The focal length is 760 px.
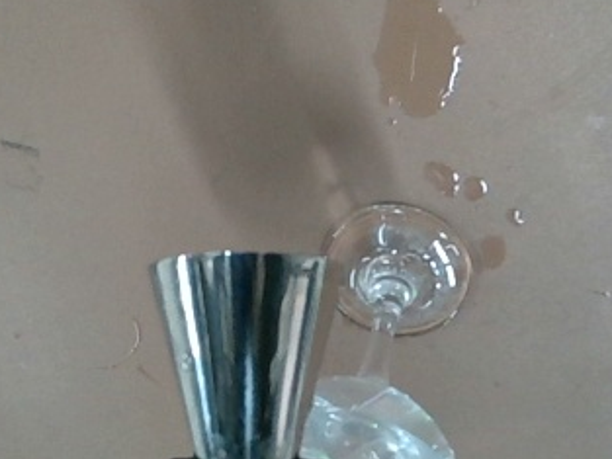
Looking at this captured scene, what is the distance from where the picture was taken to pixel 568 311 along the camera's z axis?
1.108 ft

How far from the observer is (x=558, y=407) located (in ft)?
1.20

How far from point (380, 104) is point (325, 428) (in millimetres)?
139

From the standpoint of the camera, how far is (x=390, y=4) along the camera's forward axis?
0.29 meters

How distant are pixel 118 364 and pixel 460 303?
0.627 ft

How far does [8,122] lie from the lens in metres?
0.35

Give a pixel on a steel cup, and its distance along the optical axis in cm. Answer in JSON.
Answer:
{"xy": [239, 348], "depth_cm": 14.6}

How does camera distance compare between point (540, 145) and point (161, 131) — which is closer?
point (540, 145)

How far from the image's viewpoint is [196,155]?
1.115 feet

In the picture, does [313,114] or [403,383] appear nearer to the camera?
[313,114]

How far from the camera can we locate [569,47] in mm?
283

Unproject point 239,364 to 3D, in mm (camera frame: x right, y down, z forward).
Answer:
(-13, 26, 146)

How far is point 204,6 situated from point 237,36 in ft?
0.06

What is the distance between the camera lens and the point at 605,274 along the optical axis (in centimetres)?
32.5

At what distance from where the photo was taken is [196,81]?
1.058ft

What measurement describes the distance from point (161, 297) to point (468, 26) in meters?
0.18

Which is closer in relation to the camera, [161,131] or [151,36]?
[151,36]

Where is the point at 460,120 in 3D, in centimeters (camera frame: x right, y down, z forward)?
(6.2, -4.4, 30.6)
